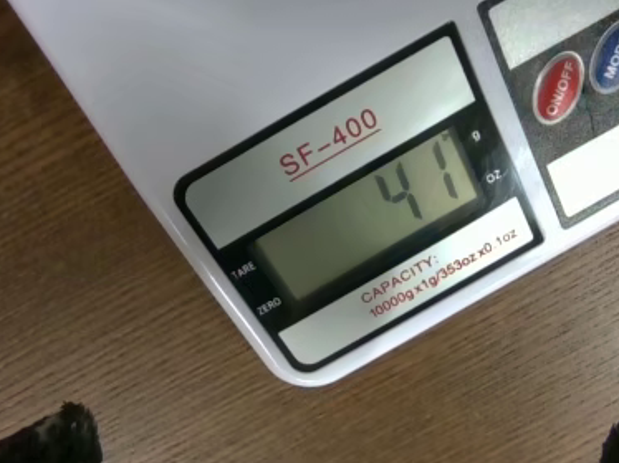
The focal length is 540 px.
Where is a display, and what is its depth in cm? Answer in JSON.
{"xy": [419, 187], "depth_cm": 12.1}
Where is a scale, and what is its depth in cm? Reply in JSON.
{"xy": [386, 121], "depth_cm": 11.4}
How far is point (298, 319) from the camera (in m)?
0.126
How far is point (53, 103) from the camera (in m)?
0.125
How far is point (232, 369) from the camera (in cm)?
14.7
